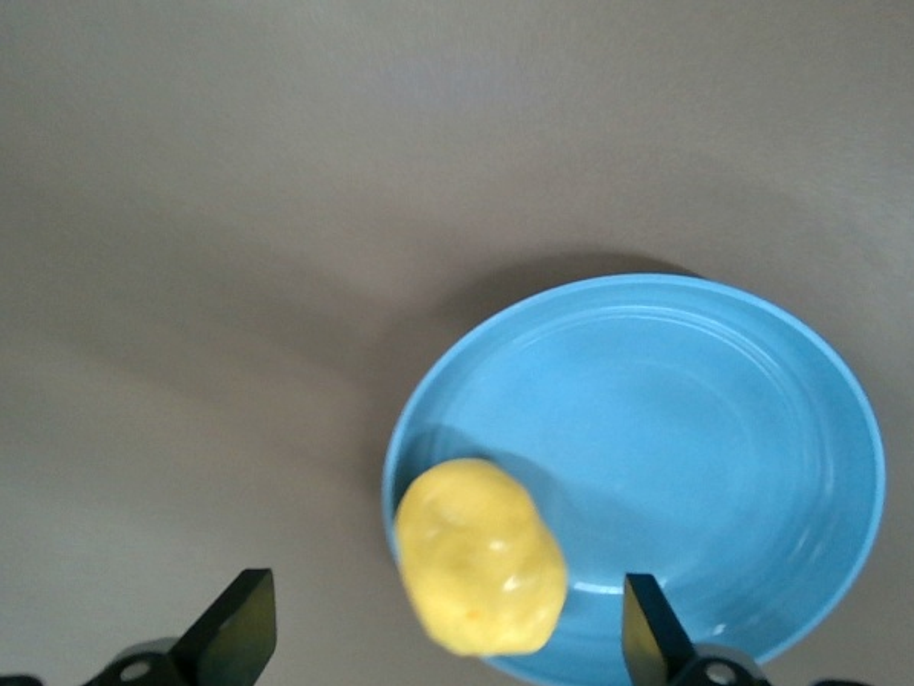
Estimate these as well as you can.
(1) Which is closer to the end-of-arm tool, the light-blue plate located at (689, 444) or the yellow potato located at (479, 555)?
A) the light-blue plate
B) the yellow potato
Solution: B) the yellow potato
